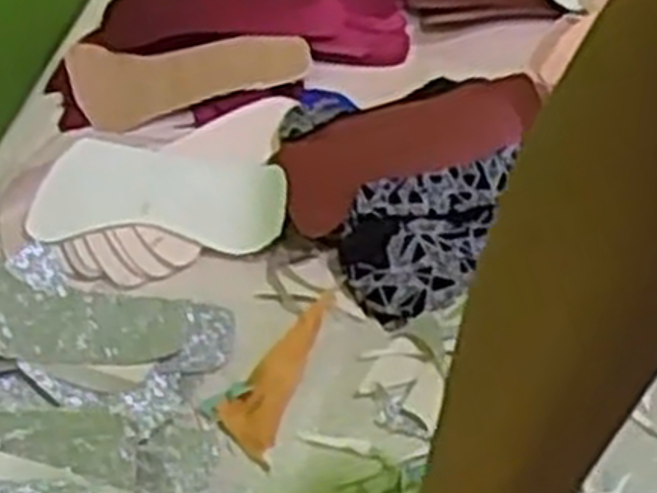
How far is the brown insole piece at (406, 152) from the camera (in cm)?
77.0
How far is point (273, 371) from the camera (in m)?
0.682
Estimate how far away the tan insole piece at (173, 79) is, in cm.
85.8
